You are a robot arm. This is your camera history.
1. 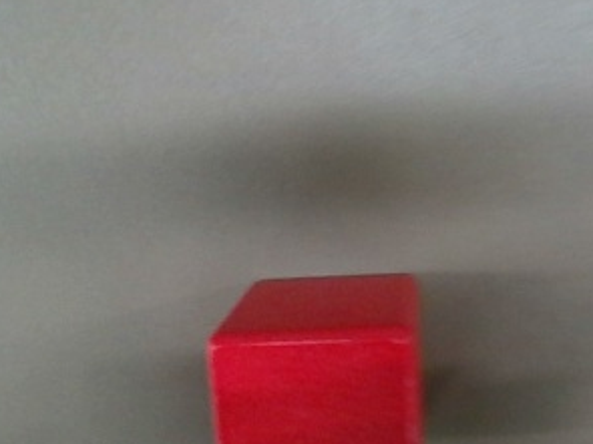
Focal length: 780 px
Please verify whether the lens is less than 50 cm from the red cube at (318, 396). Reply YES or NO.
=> YES
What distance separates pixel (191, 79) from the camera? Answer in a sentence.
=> It's 23.5 cm away.
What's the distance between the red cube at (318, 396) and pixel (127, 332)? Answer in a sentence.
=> They're about 8.4 cm apart.
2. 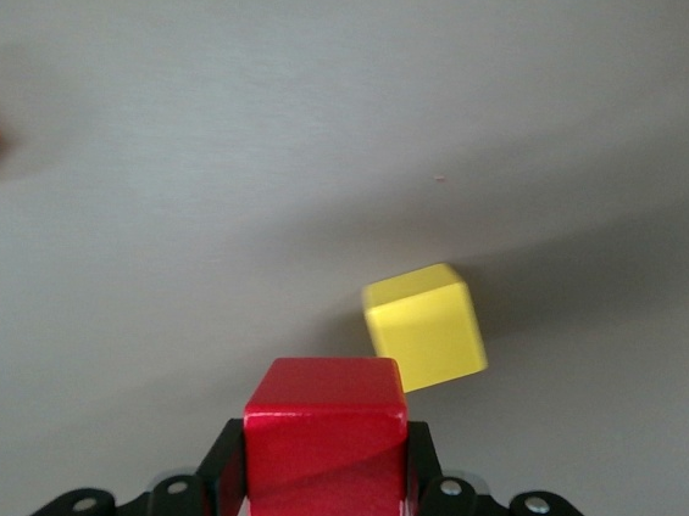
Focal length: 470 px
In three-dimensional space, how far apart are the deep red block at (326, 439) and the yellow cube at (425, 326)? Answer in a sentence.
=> It comes to 12.0 cm.
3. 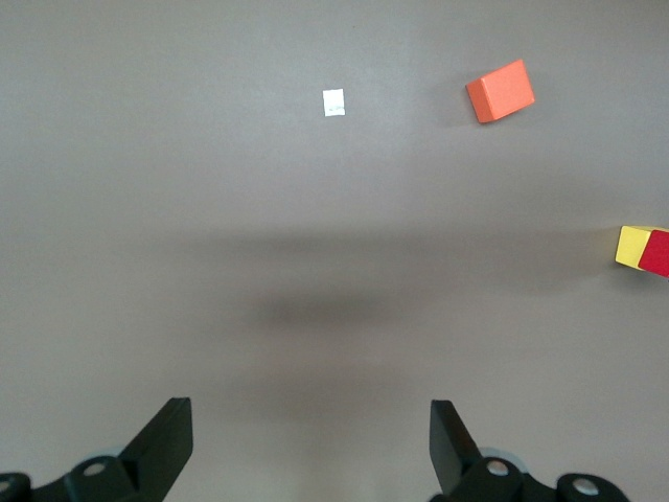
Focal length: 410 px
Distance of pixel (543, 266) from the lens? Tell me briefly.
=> About 55.3 cm.
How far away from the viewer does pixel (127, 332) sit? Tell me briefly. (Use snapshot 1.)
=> Close to 25.8 cm.
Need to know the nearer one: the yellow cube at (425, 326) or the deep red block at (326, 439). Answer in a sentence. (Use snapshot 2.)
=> The deep red block is in front.
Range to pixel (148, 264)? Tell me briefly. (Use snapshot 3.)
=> Estimated at 53.8 cm.
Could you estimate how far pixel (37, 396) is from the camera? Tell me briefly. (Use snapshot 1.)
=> Roughly 26.8 cm.
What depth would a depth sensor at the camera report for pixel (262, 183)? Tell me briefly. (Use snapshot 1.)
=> About 23.9 cm.
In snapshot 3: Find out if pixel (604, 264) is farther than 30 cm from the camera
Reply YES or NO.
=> YES
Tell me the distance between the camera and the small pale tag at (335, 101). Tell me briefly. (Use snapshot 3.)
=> Somewhere near 49.4 cm.
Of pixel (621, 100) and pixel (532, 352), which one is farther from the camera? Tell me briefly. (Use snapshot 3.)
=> Farther: pixel (532, 352)
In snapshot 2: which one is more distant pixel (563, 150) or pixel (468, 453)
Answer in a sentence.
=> Pixel (468, 453) is deeper.
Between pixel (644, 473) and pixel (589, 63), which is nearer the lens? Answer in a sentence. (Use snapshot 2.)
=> Pixel (589, 63) is nearer.
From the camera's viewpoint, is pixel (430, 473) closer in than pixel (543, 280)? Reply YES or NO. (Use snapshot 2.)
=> YES
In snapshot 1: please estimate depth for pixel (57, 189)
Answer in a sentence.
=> I'd estimate 25.0 cm.
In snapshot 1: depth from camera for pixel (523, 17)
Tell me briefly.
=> Close to 21.5 cm.
